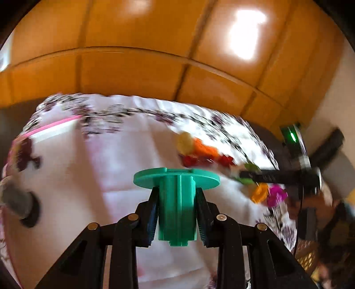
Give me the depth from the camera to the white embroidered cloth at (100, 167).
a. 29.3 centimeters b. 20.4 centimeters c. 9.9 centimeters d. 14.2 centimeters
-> b
